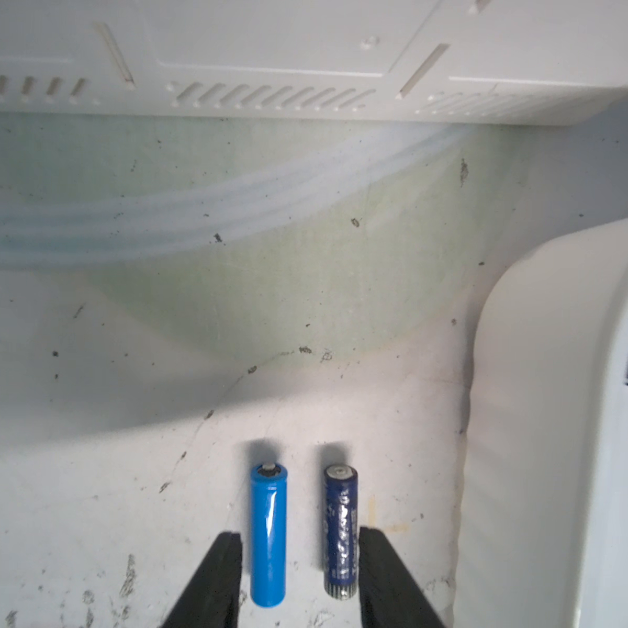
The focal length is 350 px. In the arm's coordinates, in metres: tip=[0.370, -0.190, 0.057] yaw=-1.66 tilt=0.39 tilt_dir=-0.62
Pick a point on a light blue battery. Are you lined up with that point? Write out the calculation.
Light blue battery: at (270, 474)
Going straight down, the gripper lands at: (281, 464)
Offset right in the image: about -0.005 m
Offset up in the image: about -0.002 m
Image right, in the arm's axes = (cos(yaw), sin(yaw)) = (cos(-1.66), sin(-1.66)) = (-0.089, -0.996)
Image up, in the arm's axes = (-sin(yaw), cos(yaw)) = (0.996, -0.089)
Move = offset right * image right + offset up * image up = -0.005 * (-0.089, -0.996) + (-0.002) * (0.996, -0.089) = (-0.002, 0.005) m
Goal = tip + move = (0.370, -0.190) + (-0.002, 0.005) = (0.368, -0.185) m
Length of the move = sqrt((-0.002)^2 + 0.005^2) = 0.005 m
Lined up (within 0.02 m)? 0.005 < 0.02, so yes
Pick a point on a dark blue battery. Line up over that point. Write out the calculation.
Dark blue battery: at (339, 474)
Going straight down, the gripper lands at: (281, 464)
Offset right in the image: about 0.023 m
Offset up in the image: about -0.006 m
Image right, in the arm's axes = (cos(yaw), sin(yaw)) = (cos(-1.66), sin(-1.66)) = (-0.089, -0.996)
Image up, in the arm's axes = (-sin(yaw), cos(yaw)) = (0.996, -0.089)
Move = offset right * image right + offset up * image up = 0.023 * (-0.089, -0.996) + (-0.006) * (0.996, -0.089) = (-0.008, -0.022) m
Goal = tip + move = (0.370, -0.190) + (-0.008, -0.022) = (0.362, -0.212) m
Length of the move = sqrt((-0.008)^2 + (-0.022)^2) = 0.023 m
Lined up already (within 0.02 m)? 0.023 >= 0.02, so no
